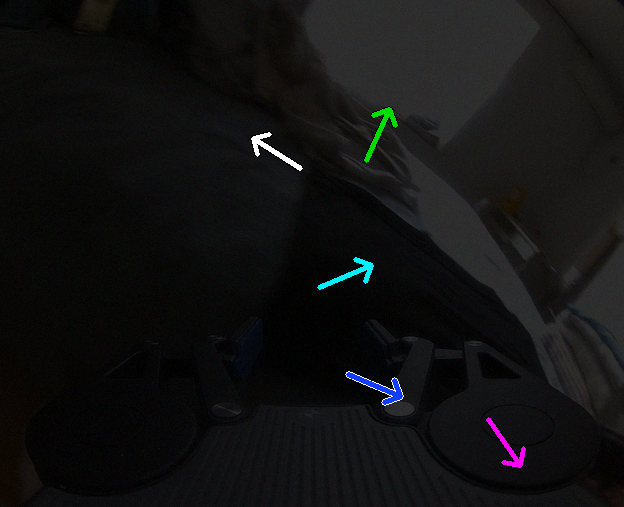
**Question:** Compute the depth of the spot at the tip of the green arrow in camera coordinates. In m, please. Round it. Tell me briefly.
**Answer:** 2.07 meters or so.

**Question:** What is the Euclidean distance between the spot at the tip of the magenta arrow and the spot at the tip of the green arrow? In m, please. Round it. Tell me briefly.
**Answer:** Straight line: 2.43 meters.

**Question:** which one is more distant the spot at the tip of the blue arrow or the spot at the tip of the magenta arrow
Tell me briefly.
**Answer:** I'd go with the spot at the tip of the blue arrow.

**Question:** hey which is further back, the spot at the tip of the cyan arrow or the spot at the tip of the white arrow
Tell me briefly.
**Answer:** The spot at the tip of the white arrow is more distant.

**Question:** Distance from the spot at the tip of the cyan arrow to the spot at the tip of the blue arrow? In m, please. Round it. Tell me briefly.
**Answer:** Looks like 0.18 meters.

